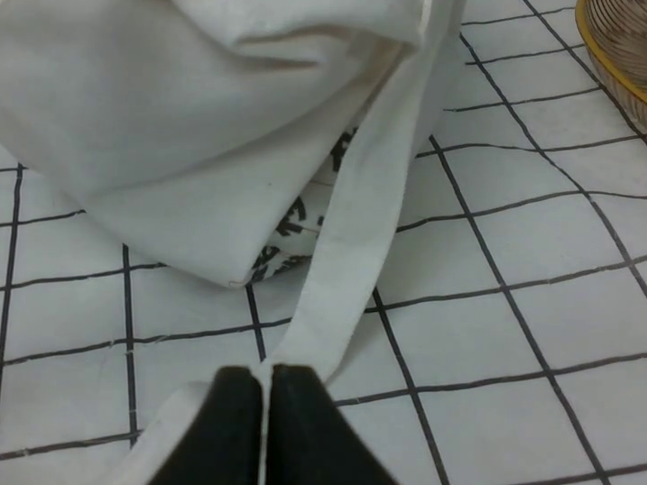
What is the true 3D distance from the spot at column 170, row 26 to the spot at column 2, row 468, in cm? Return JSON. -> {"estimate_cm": 15.8}
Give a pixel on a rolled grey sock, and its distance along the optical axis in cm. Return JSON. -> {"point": null, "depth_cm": null}
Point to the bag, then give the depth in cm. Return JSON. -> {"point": [171, 68], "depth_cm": 21.7}
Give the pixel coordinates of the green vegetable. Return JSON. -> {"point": null}
